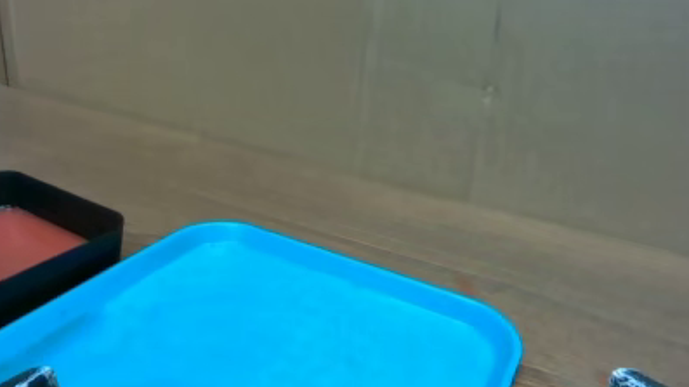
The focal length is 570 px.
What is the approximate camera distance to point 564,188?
576 mm

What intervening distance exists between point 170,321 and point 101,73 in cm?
58.0

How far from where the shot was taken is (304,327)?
40.0 cm

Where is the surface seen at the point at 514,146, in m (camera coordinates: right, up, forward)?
(0.176, 0.049, 0.588)

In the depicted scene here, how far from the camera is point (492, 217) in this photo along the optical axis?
1.946 ft

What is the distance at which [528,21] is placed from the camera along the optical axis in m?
0.546

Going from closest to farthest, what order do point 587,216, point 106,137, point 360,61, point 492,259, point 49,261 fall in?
1. point 49,261
2. point 492,259
3. point 587,216
4. point 360,61
5. point 106,137

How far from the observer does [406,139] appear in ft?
2.103

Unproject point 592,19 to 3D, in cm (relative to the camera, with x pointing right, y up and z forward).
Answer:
(22.7, 15.9, 52.0)

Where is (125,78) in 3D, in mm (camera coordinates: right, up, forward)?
(-324, 170, 824)

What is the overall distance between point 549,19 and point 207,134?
46.3 cm

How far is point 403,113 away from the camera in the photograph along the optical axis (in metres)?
0.634

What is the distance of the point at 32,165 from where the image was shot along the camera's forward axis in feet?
2.122

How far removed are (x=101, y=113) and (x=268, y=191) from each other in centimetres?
38.2

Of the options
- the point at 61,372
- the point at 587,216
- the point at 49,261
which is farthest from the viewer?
the point at 587,216

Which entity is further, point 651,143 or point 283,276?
point 651,143

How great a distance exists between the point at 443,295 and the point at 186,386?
194mm

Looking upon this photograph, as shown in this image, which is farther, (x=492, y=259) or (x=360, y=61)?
(x=360, y=61)

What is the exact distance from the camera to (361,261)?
0.494 m

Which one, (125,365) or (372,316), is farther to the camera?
(372,316)

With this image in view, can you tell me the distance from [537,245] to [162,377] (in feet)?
1.186

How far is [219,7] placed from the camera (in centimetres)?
70.9

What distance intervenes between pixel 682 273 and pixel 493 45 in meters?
0.274
